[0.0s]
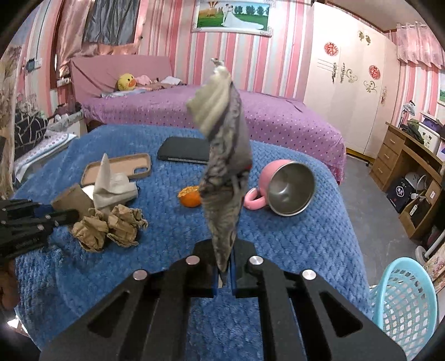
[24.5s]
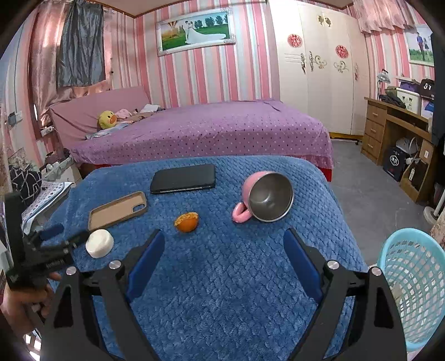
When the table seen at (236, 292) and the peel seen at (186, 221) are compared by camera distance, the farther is the peel.
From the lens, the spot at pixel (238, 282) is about 18 centimeters away.
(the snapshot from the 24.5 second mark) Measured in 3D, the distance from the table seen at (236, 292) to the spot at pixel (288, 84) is 233 centimeters.
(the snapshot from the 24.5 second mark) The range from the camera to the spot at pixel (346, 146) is 182 centimeters.
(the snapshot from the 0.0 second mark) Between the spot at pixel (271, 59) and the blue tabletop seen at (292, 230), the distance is 281 centimeters.
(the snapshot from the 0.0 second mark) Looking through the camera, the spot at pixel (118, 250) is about 16 centimeters away.
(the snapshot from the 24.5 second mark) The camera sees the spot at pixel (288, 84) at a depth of 185 centimeters.
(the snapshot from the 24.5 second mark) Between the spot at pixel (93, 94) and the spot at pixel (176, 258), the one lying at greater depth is the spot at pixel (93, 94).
